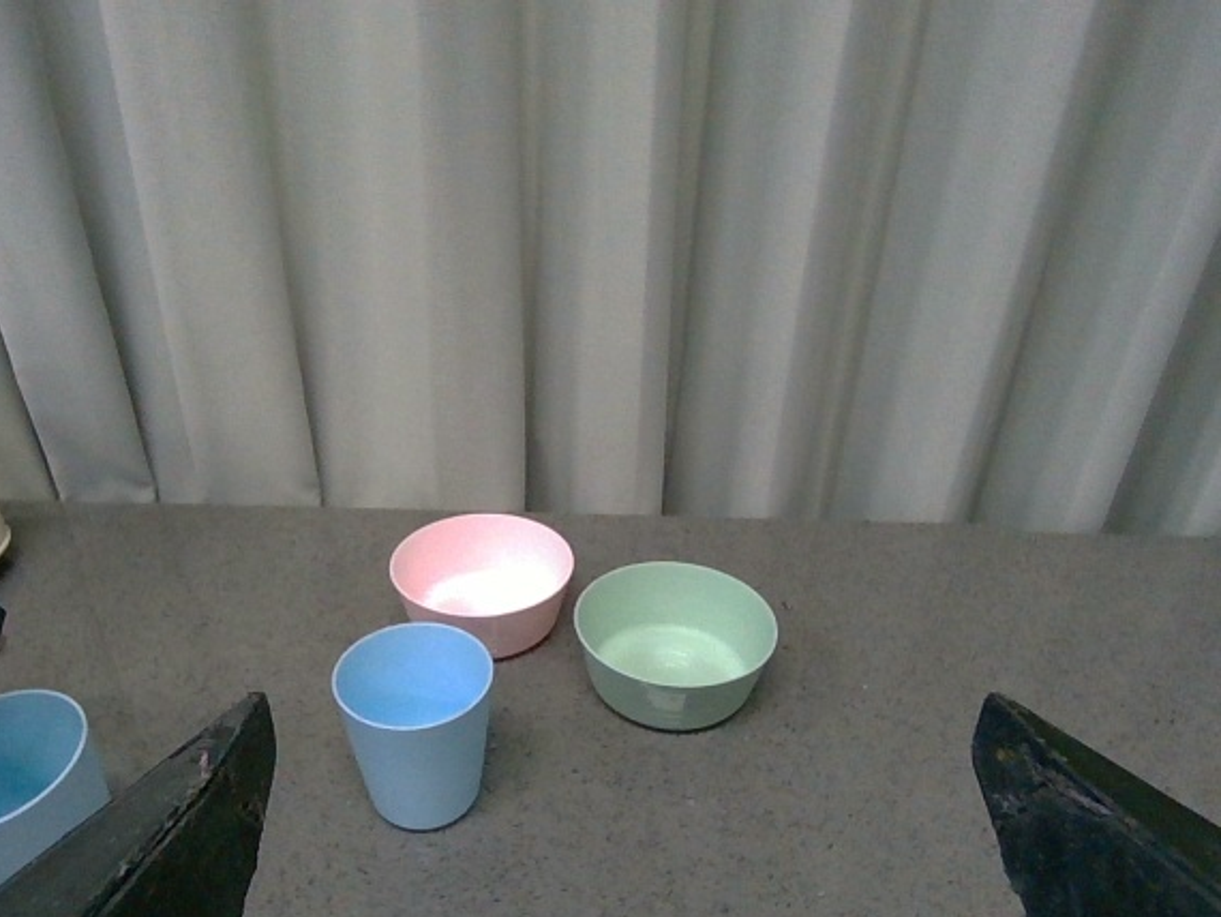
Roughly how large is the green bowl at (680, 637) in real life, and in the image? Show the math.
True size ≈ 11.4 cm
Edge pixels: (583, 645), (774, 645)
Apparent size = 774 - 583 = 191 px
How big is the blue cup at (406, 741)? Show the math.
True size ≈ 10.0 cm
Edge pixels: (399, 826), (416, 623)
Apparent size = sqrt((416 - 399)^2 + (826 - 623)^2) = 204 px
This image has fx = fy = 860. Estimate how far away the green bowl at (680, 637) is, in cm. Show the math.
Depth = focal length * true size / apparent size = 860 * 11.4 / 191 = 51.3 cm
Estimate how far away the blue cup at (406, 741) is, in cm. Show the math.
Depth = focal length * true size / apparent size = 860 * 10.0 / 204 = 42.2 cm
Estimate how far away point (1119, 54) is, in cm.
55.1
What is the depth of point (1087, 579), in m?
0.63
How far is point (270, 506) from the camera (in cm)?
71.9
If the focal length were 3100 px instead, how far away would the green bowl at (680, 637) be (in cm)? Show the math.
Depth = focal length * true size / apparent size = 3100 * 11.4 / 191 = 185.0 cm
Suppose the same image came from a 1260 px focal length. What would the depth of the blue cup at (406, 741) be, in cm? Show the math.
Depth = focal length * true size / apparent size = 1260 * 10.0 / 204 = 61.8 cm
